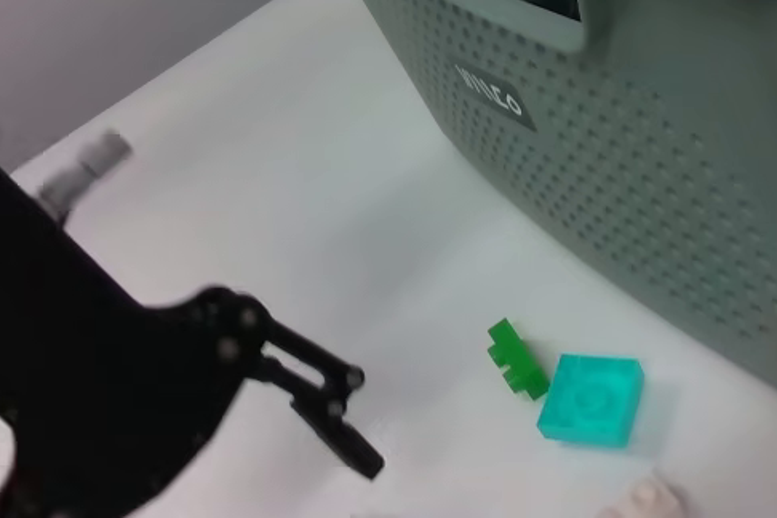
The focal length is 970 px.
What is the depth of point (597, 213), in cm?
34.5
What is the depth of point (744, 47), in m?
0.205
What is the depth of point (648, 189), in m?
0.297
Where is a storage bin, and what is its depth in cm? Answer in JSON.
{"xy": [768, 141], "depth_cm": 22.5}
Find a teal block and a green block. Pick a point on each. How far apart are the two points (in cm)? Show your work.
Teal block: pixel (593, 397), depth ≈ 35.6 cm
Green block: pixel (523, 374), depth ≈ 37.1 cm
Difference in the image plane ≈ 2.6 cm
Depth difference = 37.1 - 35.6 = 1.5 cm
Distance = √(difference in the image plane² + depth difference²) = √(2.6² + 1.5²) = 3.0 cm
